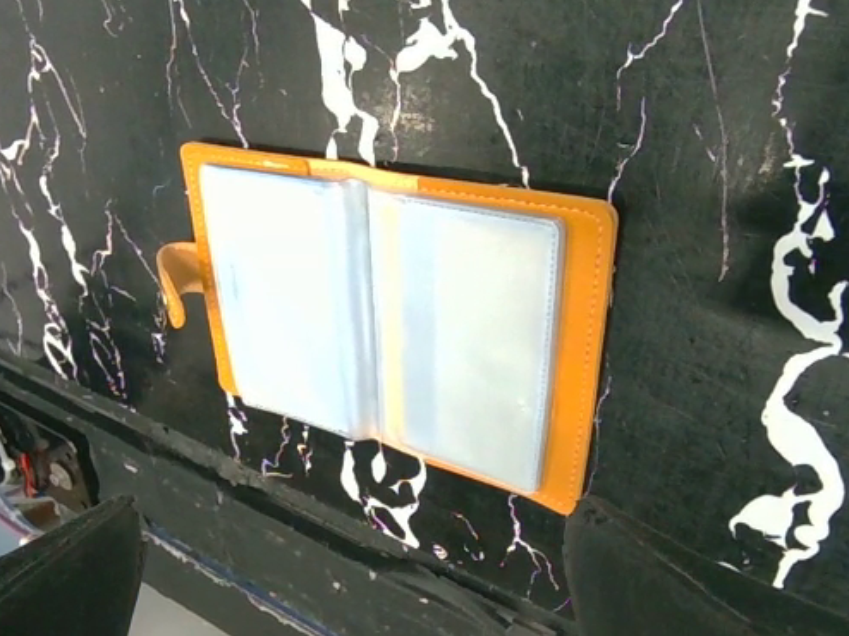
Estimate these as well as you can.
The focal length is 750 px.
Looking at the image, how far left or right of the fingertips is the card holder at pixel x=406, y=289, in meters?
Right by 0.018 metres

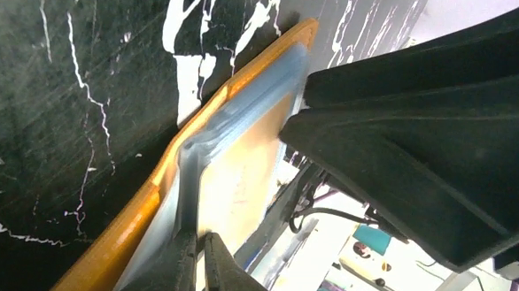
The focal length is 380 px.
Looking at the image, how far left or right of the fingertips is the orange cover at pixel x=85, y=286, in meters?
Left by 0.026 metres

